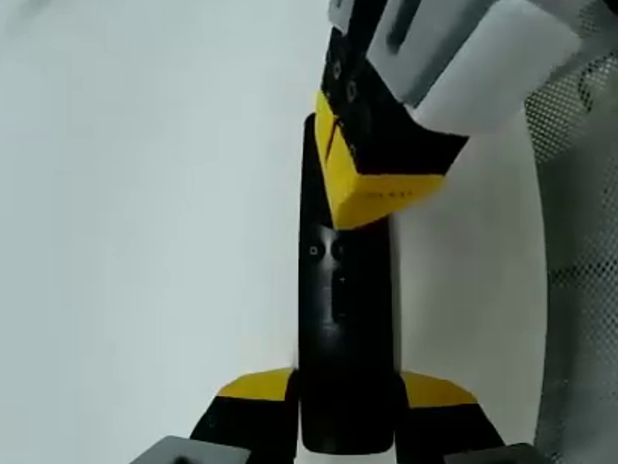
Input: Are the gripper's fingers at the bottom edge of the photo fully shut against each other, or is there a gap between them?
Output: There is a gap between them, with a black object in it.
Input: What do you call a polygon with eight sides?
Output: An octagon
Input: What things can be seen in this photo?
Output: A long black remote-like object, black and yellow gripper parts, a white surface and some grey mesh.
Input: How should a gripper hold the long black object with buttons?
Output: Gently by its sides, avoiding the buttons.
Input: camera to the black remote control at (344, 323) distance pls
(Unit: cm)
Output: 12 centimeters
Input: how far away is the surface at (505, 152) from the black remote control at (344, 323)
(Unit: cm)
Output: 12 centimeters
